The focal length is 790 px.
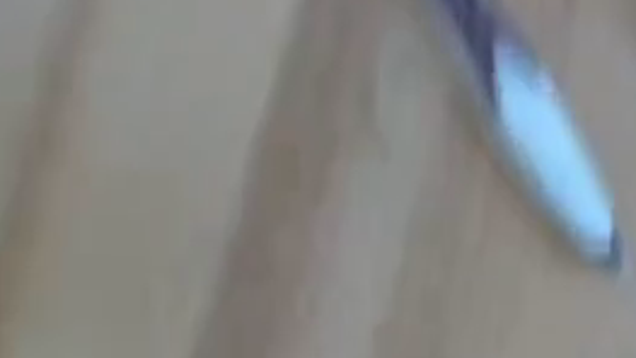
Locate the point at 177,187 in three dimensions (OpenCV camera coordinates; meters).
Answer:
(-0.030, 0.002, 0.166)

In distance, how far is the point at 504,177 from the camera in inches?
8.06

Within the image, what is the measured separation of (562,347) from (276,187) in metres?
0.099

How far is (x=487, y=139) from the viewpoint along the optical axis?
201 millimetres

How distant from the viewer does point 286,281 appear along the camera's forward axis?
178 mm

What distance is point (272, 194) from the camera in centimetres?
17.6

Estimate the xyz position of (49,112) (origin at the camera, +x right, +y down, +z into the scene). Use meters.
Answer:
(-0.053, -0.013, 0.153)

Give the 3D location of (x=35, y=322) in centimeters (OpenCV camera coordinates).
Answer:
(-5.7, 2.9, 15.3)

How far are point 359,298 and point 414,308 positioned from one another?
0.016 meters

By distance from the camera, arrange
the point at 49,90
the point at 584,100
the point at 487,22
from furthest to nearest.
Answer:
the point at 584,100
the point at 487,22
the point at 49,90

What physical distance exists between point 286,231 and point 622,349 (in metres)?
0.115

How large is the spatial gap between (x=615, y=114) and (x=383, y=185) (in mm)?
75

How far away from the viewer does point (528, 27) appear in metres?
0.205

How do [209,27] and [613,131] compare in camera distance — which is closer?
[209,27]

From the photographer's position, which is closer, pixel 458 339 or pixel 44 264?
pixel 44 264

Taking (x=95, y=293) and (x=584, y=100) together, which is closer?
(x=95, y=293)

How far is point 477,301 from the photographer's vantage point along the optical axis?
20.3 cm

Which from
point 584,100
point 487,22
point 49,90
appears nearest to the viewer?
point 49,90

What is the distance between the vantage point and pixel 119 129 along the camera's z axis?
0.159 meters

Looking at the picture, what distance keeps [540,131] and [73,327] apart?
0.119m

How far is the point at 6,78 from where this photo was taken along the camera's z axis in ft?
0.489

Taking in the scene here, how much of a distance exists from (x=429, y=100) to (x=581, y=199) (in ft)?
0.159

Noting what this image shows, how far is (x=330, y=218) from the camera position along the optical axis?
18.3 cm
